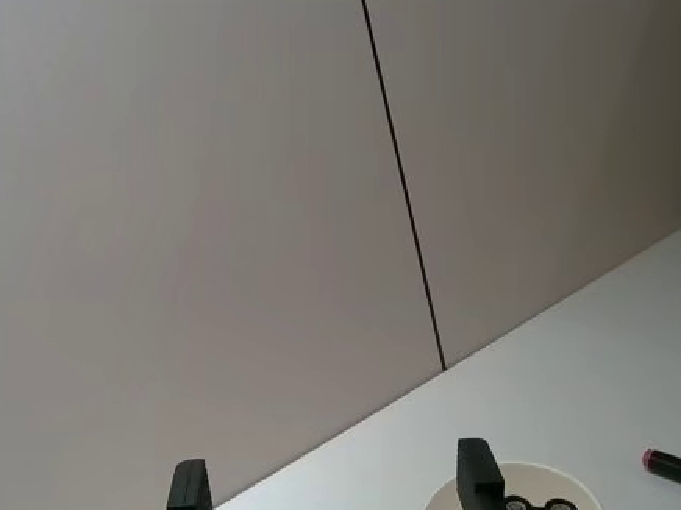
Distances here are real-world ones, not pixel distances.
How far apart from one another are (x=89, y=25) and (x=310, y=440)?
0.399 metres

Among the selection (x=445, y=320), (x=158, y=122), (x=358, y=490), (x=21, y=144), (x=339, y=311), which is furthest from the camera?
(x=445, y=320)

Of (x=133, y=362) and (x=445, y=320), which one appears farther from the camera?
(x=445, y=320)

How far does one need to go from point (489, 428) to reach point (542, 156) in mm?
307

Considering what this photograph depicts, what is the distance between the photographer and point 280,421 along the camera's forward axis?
22.04 inches

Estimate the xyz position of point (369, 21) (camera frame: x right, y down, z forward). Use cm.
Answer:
(2.5, -20.6, 54.8)

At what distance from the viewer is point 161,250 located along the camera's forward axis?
0.479 meters

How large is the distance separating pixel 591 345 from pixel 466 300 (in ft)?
0.436

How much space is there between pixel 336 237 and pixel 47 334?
255 mm

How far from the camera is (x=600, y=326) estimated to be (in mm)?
669

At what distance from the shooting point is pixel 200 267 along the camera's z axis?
1.635ft

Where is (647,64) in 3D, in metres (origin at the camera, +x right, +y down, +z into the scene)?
(0.364, -0.226, 0.750)

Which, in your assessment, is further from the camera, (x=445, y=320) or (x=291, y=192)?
(x=445, y=320)

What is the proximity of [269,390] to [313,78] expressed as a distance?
27.6cm

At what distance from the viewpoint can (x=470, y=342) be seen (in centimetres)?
67.0

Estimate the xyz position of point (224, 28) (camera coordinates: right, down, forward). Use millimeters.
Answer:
(-91, -177, 479)

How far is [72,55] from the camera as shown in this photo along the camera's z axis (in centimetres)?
42.4

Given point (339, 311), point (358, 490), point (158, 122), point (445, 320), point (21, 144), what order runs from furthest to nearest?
1. point (445, 320)
2. point (339, 311)
3. point (358, 490)
4. point (158, 122)
5. point (21, 144)

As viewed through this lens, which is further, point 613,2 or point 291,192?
point 613,2

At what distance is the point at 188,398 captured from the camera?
0.510 m

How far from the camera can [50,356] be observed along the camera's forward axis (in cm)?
44.6

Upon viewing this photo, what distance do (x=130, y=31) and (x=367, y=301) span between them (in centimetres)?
31.2

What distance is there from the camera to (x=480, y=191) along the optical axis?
0.645 m
